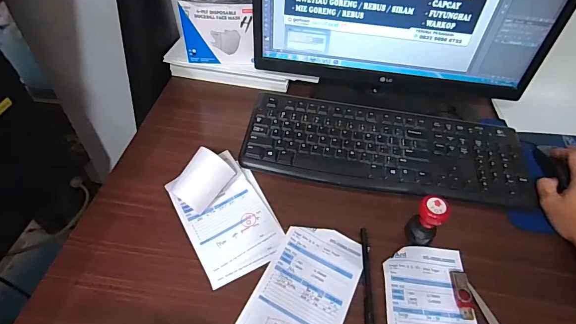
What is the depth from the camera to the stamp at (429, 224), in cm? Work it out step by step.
Opposite edges: (441, 197), (410, 245)
Physical size parallel to the image plane ≈ 7.2 cm
Size in the image = √((441 - 410)² + (245 - 197)²) = 57 px
Focal length ≈ 350 px
Depth = focal length · physical size / size in the image = 350 · 7.2 / 57 = 44.2 cm
